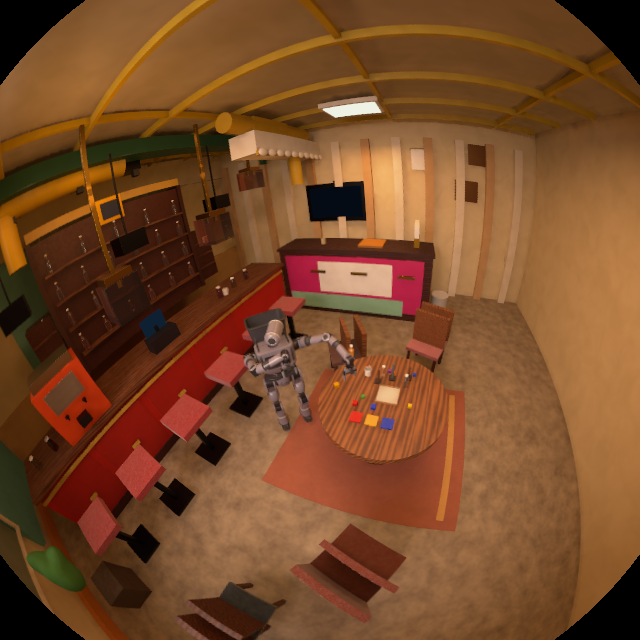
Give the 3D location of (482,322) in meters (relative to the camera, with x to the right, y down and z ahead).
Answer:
(3.262, 0.050, 4.037)

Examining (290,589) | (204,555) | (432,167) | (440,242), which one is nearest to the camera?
(290,589)

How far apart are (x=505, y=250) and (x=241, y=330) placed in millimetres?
5651

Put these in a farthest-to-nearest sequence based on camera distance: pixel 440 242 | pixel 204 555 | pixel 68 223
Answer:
pixel 440 242, pixel 68 223, pixel 204 555

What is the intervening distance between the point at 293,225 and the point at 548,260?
5.735 metres

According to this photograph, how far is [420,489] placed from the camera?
6.109ft

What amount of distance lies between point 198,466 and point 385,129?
6.536m

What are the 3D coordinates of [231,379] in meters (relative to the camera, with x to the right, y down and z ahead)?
(-0.972, 0.654, 2.450)

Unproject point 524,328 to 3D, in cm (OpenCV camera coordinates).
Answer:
(420.4, 17.5, 365.2)

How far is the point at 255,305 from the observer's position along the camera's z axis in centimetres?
405.9

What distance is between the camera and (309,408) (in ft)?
9.039

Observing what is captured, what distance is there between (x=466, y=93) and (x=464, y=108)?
2.707ft

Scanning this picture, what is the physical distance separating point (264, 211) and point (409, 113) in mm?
4317

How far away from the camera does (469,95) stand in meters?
1.784

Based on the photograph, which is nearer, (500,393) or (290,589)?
(290,589)

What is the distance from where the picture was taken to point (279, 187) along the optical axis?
5308 mm

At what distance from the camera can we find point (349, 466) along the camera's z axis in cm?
223.7

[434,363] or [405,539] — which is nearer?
[405,539]

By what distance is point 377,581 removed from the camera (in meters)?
0.699

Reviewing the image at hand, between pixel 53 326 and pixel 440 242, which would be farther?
pixel 440 242

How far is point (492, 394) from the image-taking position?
2649 millimetres

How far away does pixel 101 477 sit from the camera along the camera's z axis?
143.9 cm

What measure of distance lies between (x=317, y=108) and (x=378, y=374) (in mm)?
4046
